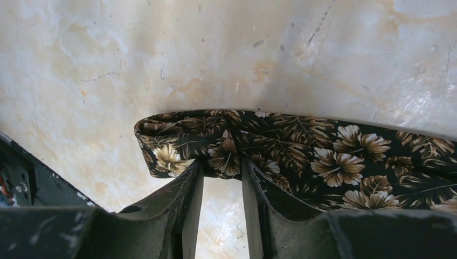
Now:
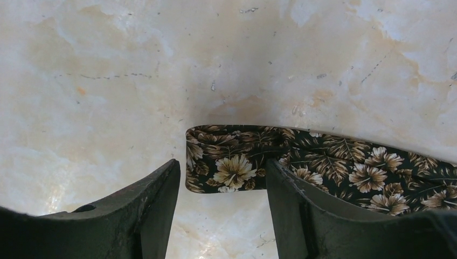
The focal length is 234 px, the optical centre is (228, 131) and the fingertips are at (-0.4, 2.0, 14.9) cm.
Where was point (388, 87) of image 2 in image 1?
[348, 41]
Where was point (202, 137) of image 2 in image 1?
[146, 127]
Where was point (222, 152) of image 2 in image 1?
[152, 142]
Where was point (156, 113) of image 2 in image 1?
[129, 105]
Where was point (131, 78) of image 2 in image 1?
[107, 77]
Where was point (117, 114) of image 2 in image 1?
[107, 109]
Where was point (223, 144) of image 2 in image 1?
[163, 133]
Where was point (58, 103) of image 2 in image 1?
[75, 104]
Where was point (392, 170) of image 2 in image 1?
[378, 158]
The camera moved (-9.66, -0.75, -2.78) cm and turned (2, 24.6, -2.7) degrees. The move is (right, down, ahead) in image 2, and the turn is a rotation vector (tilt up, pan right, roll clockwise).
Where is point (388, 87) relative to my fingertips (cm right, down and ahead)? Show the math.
In image 1: (348, 41)
Lens distortion: small
With the camera's turn undone = (348, 41) rotated by (-2, -24.6, 2.7) degrees = (241, 63)
Parallax in x = 241 − 388 = -147 px
Pixels from centre = 241 − 228 = 13 px
Depth = (focal length × move right − pixels from centre × move ahead) / parallax = (234 × (-9.66) − 13 × (-2.78)) / (-147) = (-2260.44 − (-36.14)) / (-147) = -2224.3 / (-147) = 15.1 cm
Right of the camera = (x − centre x) × depth / focal length = (388 − 228) × 15.1 / 234 = 10.3 cm
Down from the camera = (y − centre y) × depth / focal length = (87 − 131) × 15.1 / 234 = -2.8 cm
Offset = (right, down, depth) − fingertips = (10.3, -2.8, 15.1) − (-0.4, 2.0, 14.9) = (10.7, -4.8, 0.2) cm
Between the fingers? no
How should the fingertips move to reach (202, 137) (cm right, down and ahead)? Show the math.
In image 1: (146, 127)
Lens distortion: small
With the camera's turn undone = (146, 127) rotated by (-2, -24.6, 2.7) degrees = (3, 127)
Parallax in x = 3 − 202 = -199 px
Pixels from centre = 3 − 228 = -225 px
Depth = (focal length × move right − pixels from centre × move ahead) / parallax = (234 × (-9.66) − (-225) × (-2.78)) / (-199) = (-2260.44 − 625.5) / (-199) = -2885.94 / (-199) = 14.5 cm
Right of the camera = (x − centre x) × depth / focal length = (202 − 228) × 14.5 / 234 = -1.6 cm
Down from the camera = (y − centre y) × depth / focal length = (137 − 131) × 14.5 / 234 = 0.4 cm
Offset = (right, down, depth) − fingertips = (-1.6, 0.4, 14.5) − (-0.4, 2.0, 14.9) = (-1.2, -1.6, -0.4) cm
Between the fingers? maybe
